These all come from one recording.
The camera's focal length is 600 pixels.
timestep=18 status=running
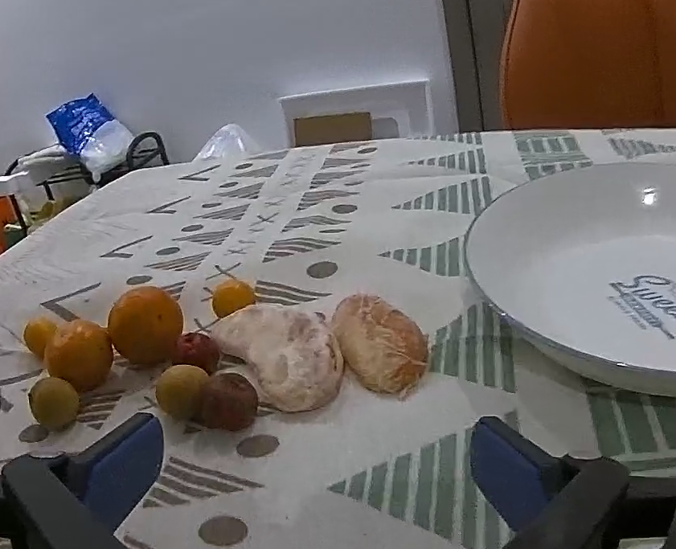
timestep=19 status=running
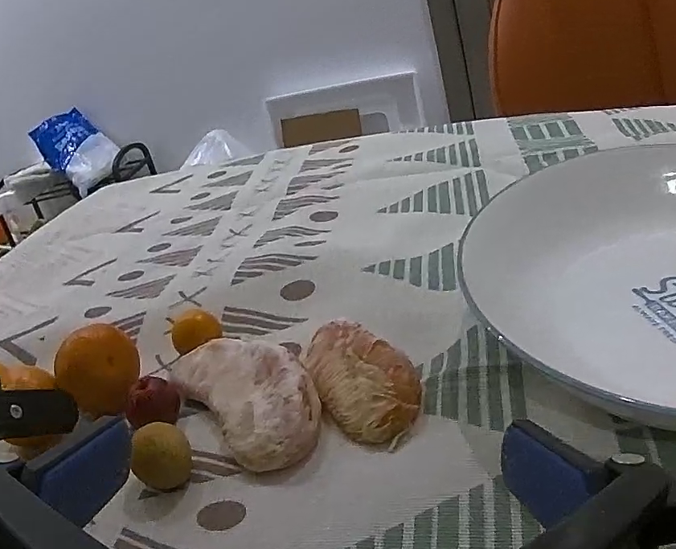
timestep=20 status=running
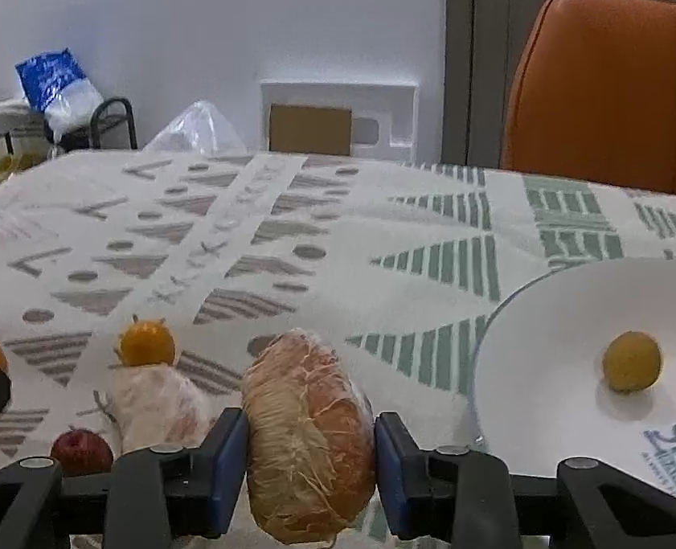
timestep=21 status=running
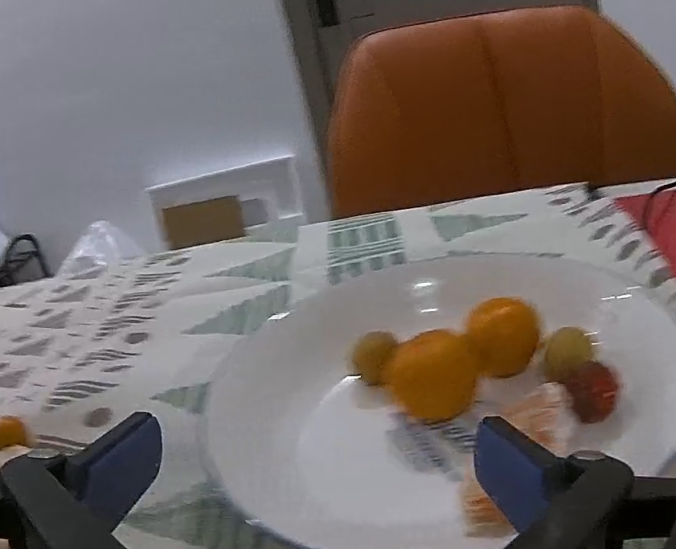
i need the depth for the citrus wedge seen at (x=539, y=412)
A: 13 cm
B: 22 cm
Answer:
B
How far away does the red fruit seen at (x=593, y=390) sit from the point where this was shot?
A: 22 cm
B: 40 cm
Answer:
A
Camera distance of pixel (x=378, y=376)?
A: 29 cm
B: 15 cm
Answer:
A
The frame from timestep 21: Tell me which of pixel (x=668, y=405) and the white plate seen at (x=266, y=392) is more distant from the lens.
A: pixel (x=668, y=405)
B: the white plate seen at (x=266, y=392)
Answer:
B
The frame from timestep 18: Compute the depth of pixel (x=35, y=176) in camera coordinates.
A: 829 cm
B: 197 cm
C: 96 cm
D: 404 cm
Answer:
B
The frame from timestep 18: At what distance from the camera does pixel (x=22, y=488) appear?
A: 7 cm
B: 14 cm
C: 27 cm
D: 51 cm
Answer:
A
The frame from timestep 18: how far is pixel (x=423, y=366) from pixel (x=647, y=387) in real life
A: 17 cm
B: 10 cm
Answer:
B
